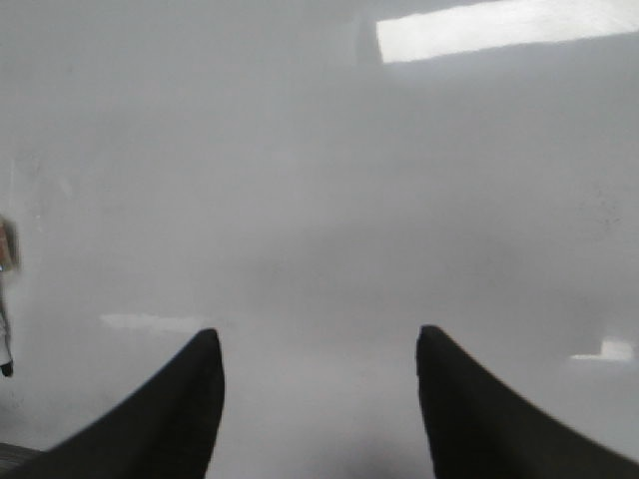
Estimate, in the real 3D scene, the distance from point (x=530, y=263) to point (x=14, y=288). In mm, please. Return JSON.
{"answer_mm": 272}

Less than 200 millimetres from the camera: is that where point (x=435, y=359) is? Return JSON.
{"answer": true}

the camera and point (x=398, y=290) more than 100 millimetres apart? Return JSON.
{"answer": true}

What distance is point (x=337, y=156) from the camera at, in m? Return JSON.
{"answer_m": 0.23}

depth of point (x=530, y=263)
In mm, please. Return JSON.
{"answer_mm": 208}

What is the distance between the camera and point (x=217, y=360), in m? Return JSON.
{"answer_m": 0.10}

